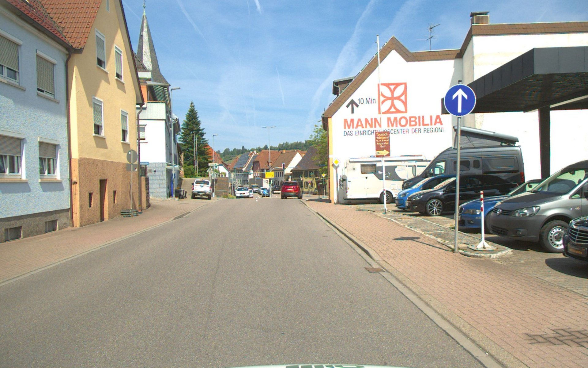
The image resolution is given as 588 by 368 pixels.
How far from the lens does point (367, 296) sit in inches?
270

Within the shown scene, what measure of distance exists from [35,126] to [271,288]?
11.4 meters

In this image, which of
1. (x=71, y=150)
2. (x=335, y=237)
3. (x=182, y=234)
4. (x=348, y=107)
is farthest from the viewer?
(x=348, y=107)

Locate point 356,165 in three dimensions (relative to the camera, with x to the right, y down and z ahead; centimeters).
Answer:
(351, -92, 3028)

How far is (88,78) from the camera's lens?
19.1 meters

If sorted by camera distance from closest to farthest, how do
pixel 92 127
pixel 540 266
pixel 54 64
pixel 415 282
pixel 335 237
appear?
pixel 415 282 → pixel 540 266 → pixel 335 237 → pixel 54 64 → pixel 92 127

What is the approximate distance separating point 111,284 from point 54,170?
11.0 m

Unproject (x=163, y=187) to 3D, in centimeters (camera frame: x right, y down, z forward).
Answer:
(-1026, 47, 3760)

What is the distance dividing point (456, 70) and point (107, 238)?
85.5 ft

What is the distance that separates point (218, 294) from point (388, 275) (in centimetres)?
307

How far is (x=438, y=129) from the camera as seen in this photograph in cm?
3283

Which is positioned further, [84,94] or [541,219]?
[84,94]

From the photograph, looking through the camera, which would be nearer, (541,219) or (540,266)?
(540,266)

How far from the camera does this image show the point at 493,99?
1884 centimetres

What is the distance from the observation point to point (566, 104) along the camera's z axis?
68.0 ft

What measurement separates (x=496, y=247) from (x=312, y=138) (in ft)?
166

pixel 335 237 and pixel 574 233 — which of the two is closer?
pixel 574 233

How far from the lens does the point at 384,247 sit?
11304mm

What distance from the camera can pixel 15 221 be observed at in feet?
45.6

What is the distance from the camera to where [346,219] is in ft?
62.3

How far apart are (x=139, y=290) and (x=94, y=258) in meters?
4.08

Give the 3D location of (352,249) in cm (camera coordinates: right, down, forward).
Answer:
(127, 154, 1165)

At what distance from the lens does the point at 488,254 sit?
9668 mm
